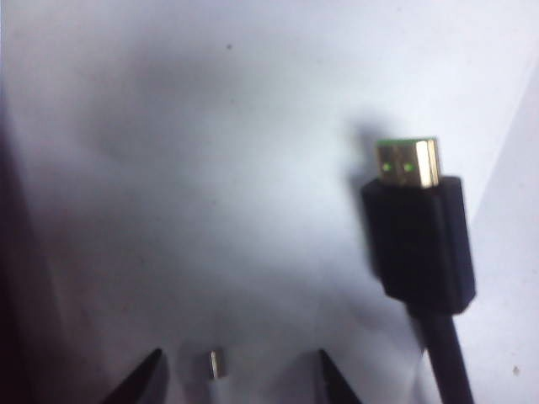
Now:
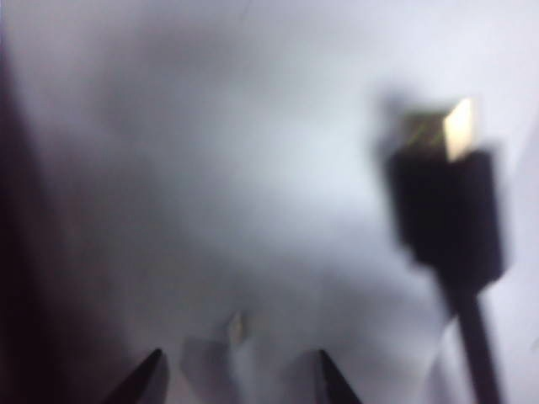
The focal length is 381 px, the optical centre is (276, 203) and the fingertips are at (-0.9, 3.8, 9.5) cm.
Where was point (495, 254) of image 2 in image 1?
[459, 287]
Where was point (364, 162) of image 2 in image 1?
[341, 190]
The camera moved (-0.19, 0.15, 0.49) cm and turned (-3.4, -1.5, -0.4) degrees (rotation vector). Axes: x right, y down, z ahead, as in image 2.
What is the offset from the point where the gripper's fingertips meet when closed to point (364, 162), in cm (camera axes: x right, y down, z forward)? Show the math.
Same point in image 1: (341, 190)
Lens distortion: small
Corrected for the turn = (341, 190) rotated by (3.4, 1.5, 0.4) degrees = (352, 168)
Shift in x = 352 − 364 = -12 px
Pixels from centre = 352 − 276 = 76 px
Depth = (focal length × move right − pixels from centre × move ahead) / shift = (381 × (-0.19) − 76 × 0.49) / (-12) = (-72.39 − 37.24) / (-12) = -109.63 / (-12) = 9.1 cm
Right of the camera = (x − centre x) × depth / focal length = (364 − 276) × 9.1 / 381 = 2.1 cm
Down from the camera = (y − centre y) × depth / focal length = (162 − 203) × 9.1 / 381 = -1.0 cm
From the fingertips = (right, down, depth) − fingertips = (2.1, -1.0, 9.1) − (-0.9, 3.8, 9.5) = (3.0, -4.8, -0.4) cm
Would closing now pinch that exact spot? no
